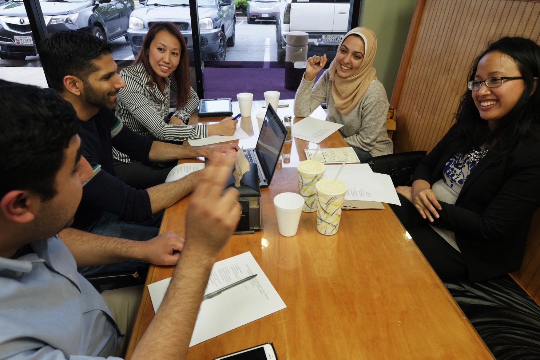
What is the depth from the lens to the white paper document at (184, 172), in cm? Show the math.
Edges: (165, 181), (205, 163)
True size across the line of sight ≈ 21.0 cm
Apparent size = sqrt((205 - 165)^2 + (181 - 163)^2) = 44 px
Focal length ≈ 320 px
Depth = focal length * true size / apparent size = 320 * 21.0 / 44 = 152.7 cm
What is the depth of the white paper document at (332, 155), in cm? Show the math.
Edges: (305, 156), (357, 155)
True size across the line of sight ≈ 26.2 cm
Apparent size = sqrt((357 - 305)^2 + (156 - 155)^2) = 52 px
Depth = focal length * true size / apparent size = 320 * 26.2 / 52 = 161.2 cm
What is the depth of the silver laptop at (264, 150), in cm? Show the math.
Edges: (269, 104), (260, 187)
True size across the line of sight ≈ 36.3 cm
Apparent size = sqrt((269 - 260)^2 + (187 - 104)^2) = 83 px
Depth = focal length * true size / apparent size = 320 * 36.3 / 83 = 140.0 cm
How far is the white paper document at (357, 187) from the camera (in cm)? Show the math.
Edges: (323, 178), (393, 185)
True size across the line of sight ≈ 29.7 cm
Apparent size = sqrt((393 - 323)^2 + (185 - 178)^2) = 70 px
Depth = focal length * true size / apparent size = 320 * 29.7 / 70 = 135.8 cm
